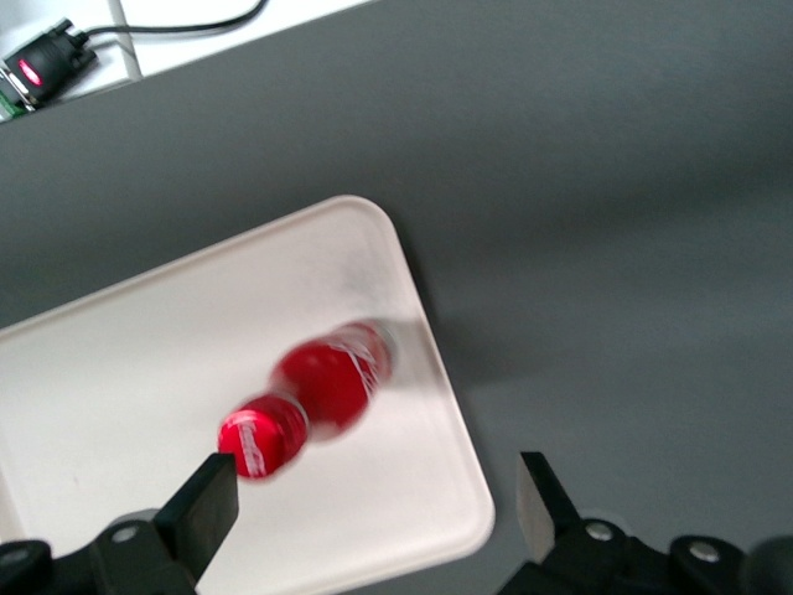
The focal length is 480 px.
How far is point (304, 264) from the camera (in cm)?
34.8
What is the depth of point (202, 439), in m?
0.363
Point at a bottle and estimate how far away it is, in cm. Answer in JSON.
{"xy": [324, 384], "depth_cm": 21.2}
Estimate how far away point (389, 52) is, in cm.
33.6
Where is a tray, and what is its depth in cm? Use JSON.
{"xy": [122, 381], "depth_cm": 36.8}
